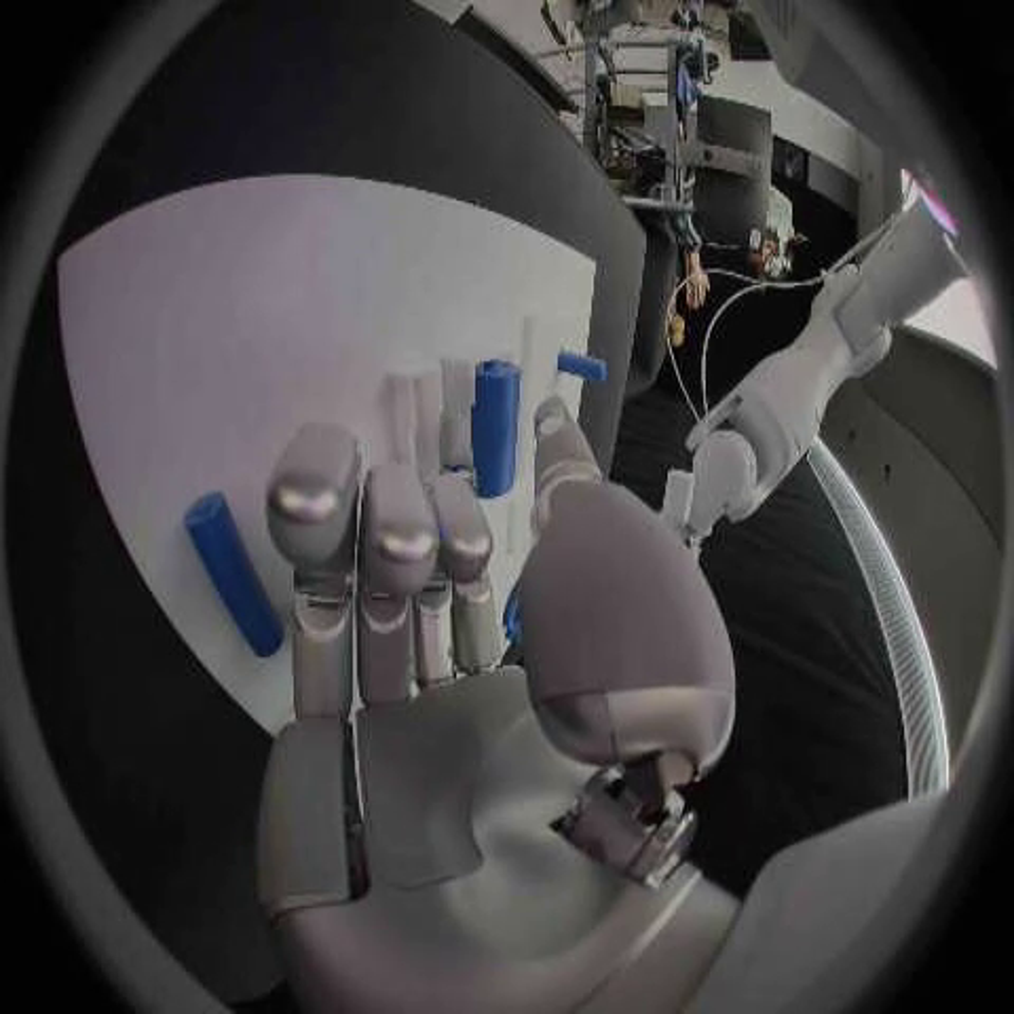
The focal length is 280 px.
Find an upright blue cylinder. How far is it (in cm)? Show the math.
Location: (497, 427)
Edges: (472, 427), (517, 430)
Span in the image = √((517 - 472)² + (430 - 427)²) = 45 px
Real span ≈ 2.3 cm
Distance from the camera = focal length · real span / span in the image = 280 · 2.3 / 45 = 14.3 cm
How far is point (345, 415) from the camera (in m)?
0.10
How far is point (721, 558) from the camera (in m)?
1.05
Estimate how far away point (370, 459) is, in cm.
11.4
